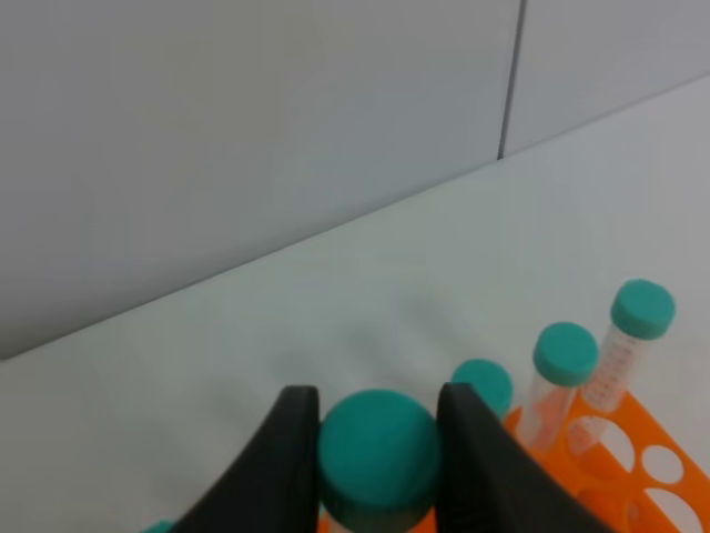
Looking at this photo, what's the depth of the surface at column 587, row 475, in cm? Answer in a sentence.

Measured from the camera, the surface at column 587, row 475 is 31.1 centimeters away.

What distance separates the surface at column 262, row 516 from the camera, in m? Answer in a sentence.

In camera coordinates, the surface at column 262, row 516 has a depth of 0.074 meters.

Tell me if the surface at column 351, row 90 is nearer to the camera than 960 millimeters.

Yes.

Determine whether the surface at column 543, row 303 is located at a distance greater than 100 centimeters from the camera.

No.

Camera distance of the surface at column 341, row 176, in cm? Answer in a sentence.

The camera is separated from the surface at column 341, row 176 by 47.4 centimeters.

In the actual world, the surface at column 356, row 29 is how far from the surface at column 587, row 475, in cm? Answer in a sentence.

As the crow flies, the surface at column 356, row 29 to the surface at column 587, row 475 is 27.8 centimeters.

